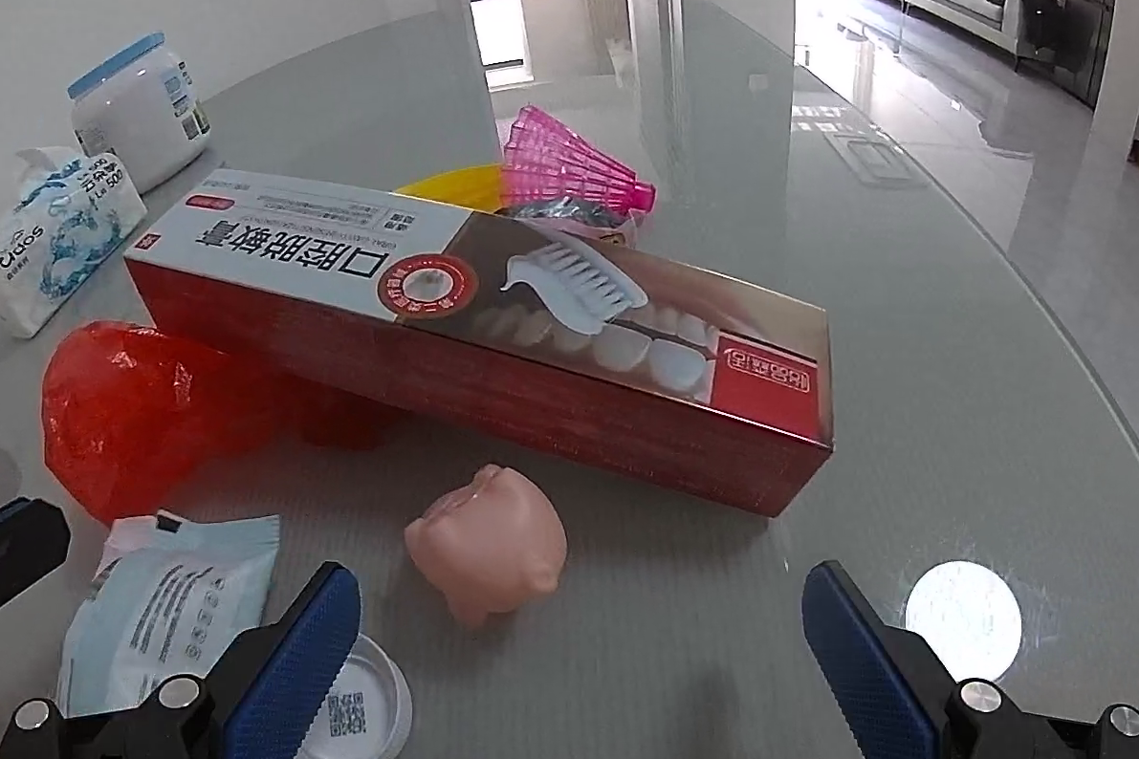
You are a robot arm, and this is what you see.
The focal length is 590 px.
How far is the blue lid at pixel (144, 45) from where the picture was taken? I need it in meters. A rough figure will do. About 0.37 m.
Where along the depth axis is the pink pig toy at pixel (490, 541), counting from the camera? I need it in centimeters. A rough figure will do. About 12 cm.
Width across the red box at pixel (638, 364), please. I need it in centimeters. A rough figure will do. About 6 cm.
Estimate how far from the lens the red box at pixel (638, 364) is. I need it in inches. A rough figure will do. About 5 in.
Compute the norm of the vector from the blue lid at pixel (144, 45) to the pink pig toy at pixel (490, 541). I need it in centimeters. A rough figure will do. About 63 cm.
